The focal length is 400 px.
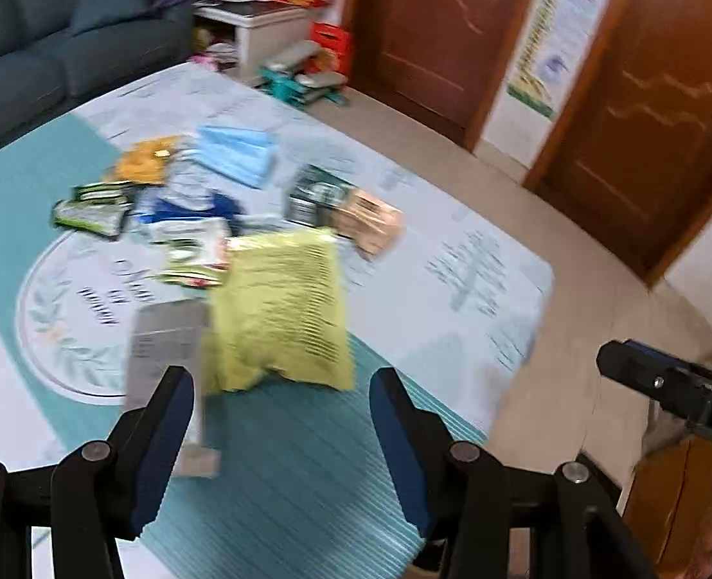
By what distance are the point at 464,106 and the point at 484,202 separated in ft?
2.230

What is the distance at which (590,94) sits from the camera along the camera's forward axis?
4.963ft

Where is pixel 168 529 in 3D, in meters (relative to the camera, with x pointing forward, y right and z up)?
(0.204, -0.115, -0.161)

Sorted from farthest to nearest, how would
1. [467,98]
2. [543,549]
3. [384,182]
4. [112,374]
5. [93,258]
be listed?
[467,98]
[384,182]
[93,258]
[112,374]
[543,549]

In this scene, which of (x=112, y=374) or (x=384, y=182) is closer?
(x=112, y=374)

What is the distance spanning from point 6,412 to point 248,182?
0.326m

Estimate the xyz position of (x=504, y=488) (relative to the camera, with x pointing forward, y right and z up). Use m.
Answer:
(0.072, 0.033, -0.041)

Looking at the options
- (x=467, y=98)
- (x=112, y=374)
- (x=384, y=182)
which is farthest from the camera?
(x=467, y=98)

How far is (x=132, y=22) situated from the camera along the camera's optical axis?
4.131 ft

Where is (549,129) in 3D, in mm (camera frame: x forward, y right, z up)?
(1619, 955, 729)

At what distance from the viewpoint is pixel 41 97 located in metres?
1.031

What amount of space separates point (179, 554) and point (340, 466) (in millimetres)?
128

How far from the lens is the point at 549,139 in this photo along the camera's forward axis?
1643 mm

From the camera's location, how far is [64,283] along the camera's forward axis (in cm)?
28.3

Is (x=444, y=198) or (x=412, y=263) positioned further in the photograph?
(x=444, y=198)

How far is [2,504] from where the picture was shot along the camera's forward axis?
0.047m

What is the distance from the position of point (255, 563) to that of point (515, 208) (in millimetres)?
1815

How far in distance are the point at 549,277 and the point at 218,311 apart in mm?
373

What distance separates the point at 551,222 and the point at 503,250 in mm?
1571

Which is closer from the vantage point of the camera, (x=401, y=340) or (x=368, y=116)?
(x=401, y=340)

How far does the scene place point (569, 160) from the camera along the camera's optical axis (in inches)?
70.50

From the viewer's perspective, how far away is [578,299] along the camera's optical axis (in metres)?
1.498

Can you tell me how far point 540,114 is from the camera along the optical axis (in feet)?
5.252
